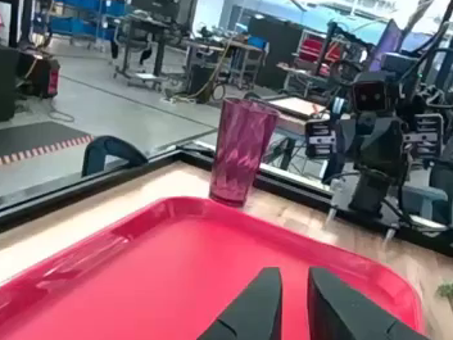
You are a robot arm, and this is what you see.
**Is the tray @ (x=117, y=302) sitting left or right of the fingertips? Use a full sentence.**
The tray @ (x=117, y=302) lies to the gripper's left.

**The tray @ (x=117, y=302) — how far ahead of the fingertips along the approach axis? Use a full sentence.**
The forward distance from the fingertips along the gripper's axis to the tray @ (x=117, y=302) is 226 millimetres.

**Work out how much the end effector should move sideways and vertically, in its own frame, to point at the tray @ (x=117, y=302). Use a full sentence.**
To line the gripper up with the tray @ (x=117, y=302) in its own frame, it should move 140 millimetres left and 145 millimetres down.

